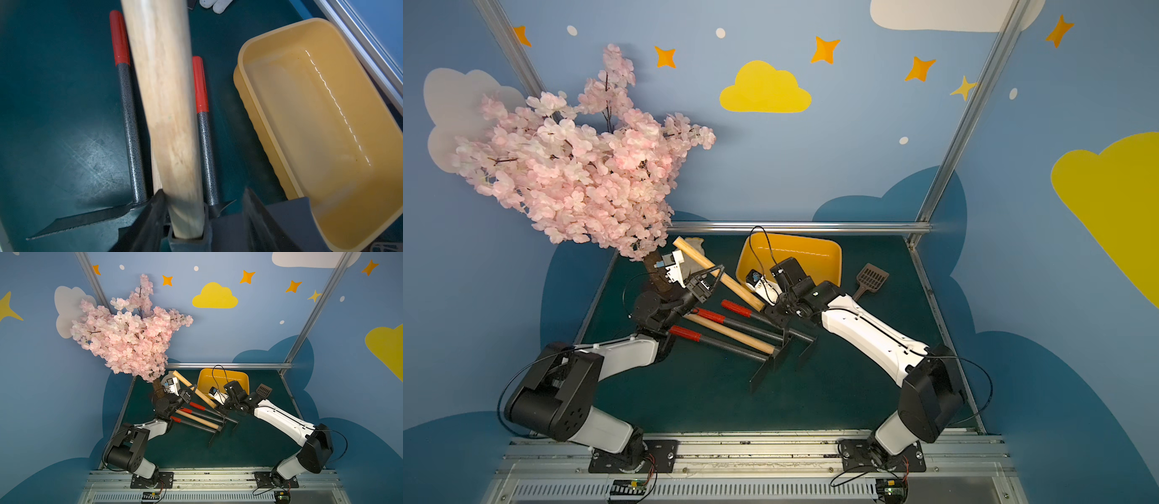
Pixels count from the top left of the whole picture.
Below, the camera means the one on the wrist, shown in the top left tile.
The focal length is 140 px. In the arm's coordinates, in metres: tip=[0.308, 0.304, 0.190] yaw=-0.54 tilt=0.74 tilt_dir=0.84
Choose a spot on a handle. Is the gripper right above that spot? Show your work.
Handle: pixel (166, 98)
Going straight down, the gripper lands at: (201, 203)
Gap right in the image ≈ -0.024 m
Gap up in the image ≈ 0.050 m
Image right, in the arm's axes = (cos(yaw), sin(yaw)) = (cos(-0.54), sin(-0.54)) = (0.858, -0.514)
Image up, in the arm's axes = (-sin(yaw), cos(yaw)) = (0.514, 0.858)
Move = gap right × image right + gap up × image up = -0.024 × (0.858, -0.514) + 0.050 × (0.514, 0.858) = (0.005, 0.055) m
New position = tip + move = (0.308, 0.304) + (0.005, 0.055) = (0.313, 0.359) m
Length of the move = √(0.005² + 0.055²) = 0.055 m
Lined up (within 0.02 m)? 0.055 ≥ 0.02, so no
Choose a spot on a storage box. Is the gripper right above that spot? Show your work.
Storage box: pixel (316, 131)
Going straight down, the gripper lands at: (201, 203)
Gap right in the image ≈ 0.287 m
Gap up in the image ≈ 0.091 m
Image right, in the arm's axes = (cos(yaw), sin(yaw)) = (cos(-0.54), sin(-0.54)) = (0.858, -0.514)
Image up, in the arm's axes = (-sin(yaw), cos(yaw)) = (0.514, 0.858)
Move = gap right × image right + gap up × image up = 0.287 × (0.858, -0.514) + 0.091 × (0.514, 0.858) = (0.293, -0.069) m
New position = tip + move = (0.308, 0.304) + (0.293, -0.069) = (0.601, 0.235) m
Length of the move = √(0.293² + (-0.069)²) = 0.301 m
Lined up (within 0.02 m)? 0.301 ≥ 0.02, so no
